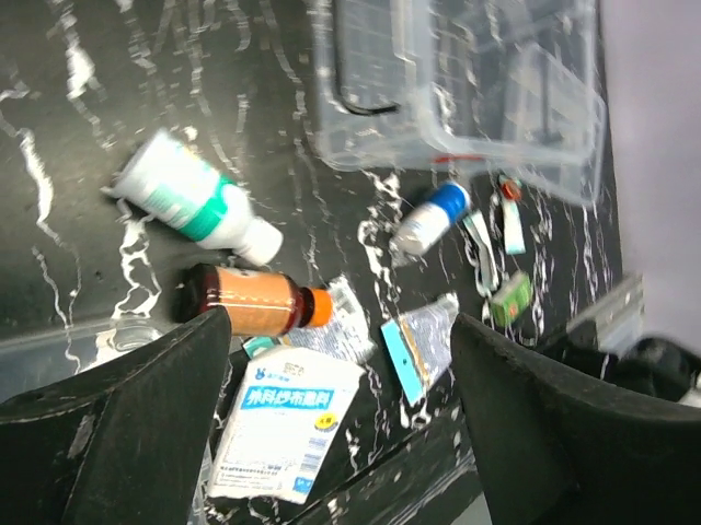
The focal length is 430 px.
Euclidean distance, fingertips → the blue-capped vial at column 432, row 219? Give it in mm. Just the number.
254
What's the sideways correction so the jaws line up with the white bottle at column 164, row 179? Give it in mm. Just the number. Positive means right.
-96
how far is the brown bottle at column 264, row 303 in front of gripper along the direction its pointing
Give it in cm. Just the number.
7.4
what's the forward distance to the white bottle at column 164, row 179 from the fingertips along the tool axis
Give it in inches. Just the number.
4.1
